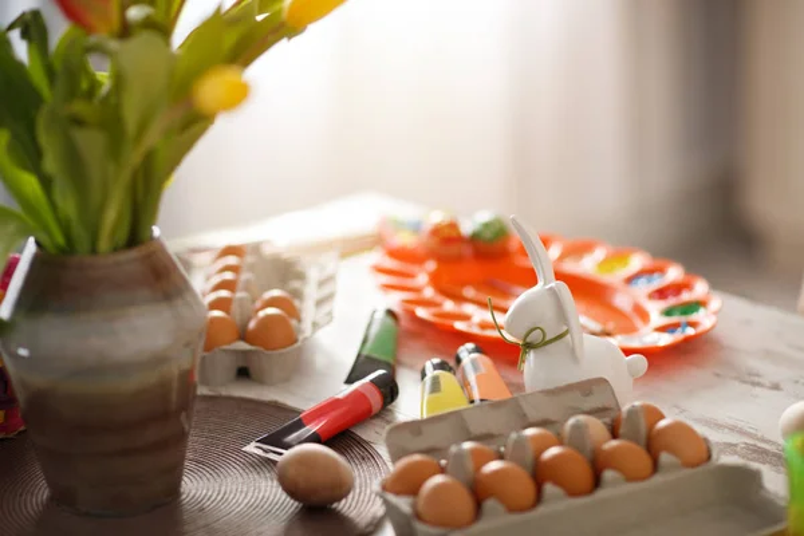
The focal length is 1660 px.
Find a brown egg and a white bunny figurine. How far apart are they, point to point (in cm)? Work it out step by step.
Brown egg: at (314, 475), depth: about 118.7 cm
White bunny figurine: at (562, 334), depth: about 129.1 cm
Gap across the image: about 21.0 cm
Depth gap = 129.1 - 118.7 = 10.4 cm
Total distance = sqrt(gap across the image^2 + depth gap^2) = sqrt(21.0^2 + 10.4^2) = 23.4 cm
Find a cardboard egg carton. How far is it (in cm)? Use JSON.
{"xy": [249, 290], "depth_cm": 155.2}
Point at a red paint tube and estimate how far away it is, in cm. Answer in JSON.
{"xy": [331, 416], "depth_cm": 131.4}
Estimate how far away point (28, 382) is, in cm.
115.2
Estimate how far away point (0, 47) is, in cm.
112.6
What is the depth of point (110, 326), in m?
1.136
